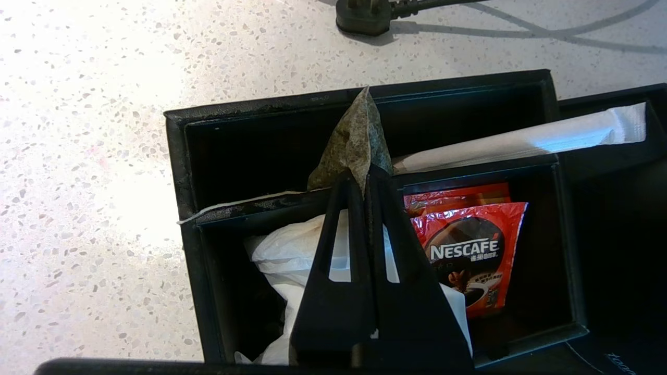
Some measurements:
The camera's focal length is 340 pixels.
The scene depth at point [471, 271] is 0.18 m.
From the camera, point [483, 24] is more distant than the tea bag at [354, 140] by 0.16 m.
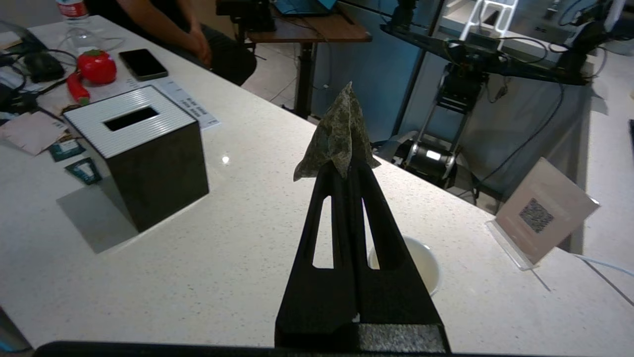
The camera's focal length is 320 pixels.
The scene depth at the tea bag at [337, 132] is 0.12 m.
From the camera, point [484, 63] is more distant than point [294, 133] by 0.35 m.
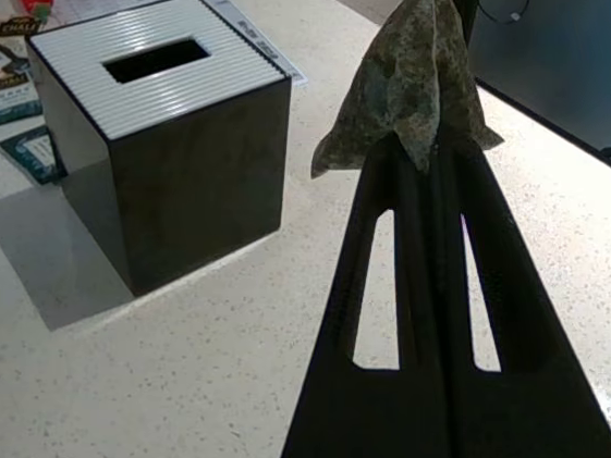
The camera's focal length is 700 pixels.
The scene depth at point [87, 331] is 0.53 m.
From the camera, point [322, 60] is more distant than the crumpled tag at [411, 79] by 0.66 m.
